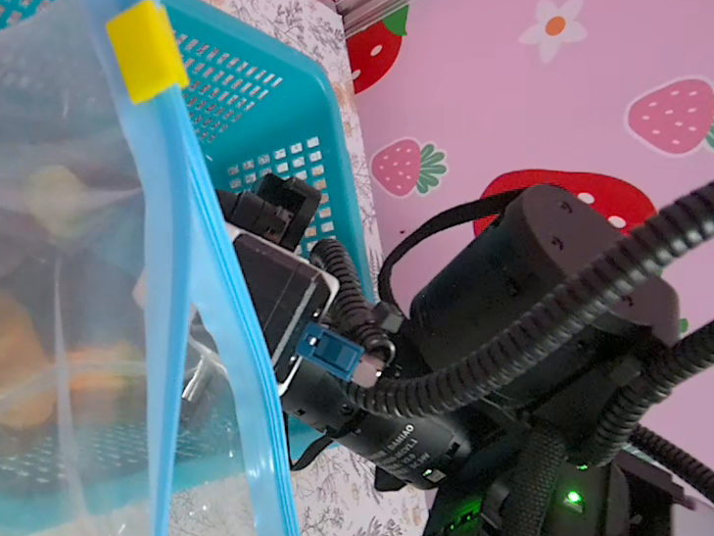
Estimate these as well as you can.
Comparing how far the spot at (x=593, y=24) and the spot at (x=466, y=288) are from the camera, the farther is the spot at (x=593, y=24).
Comparing how far the spot at (x=326, y=499) and the spot at (x=676, y=15) are from the camera, the farther is the spot at (x=676, y=15).
Comparing how far the spot at (x=493, y=11) and the spot at (x=424, y=432) are from the camera, the farther is the spot at (x=493, y=11).
The distance from the camera to the spot at (x=335, y=200) comes out to 529 millimetres.
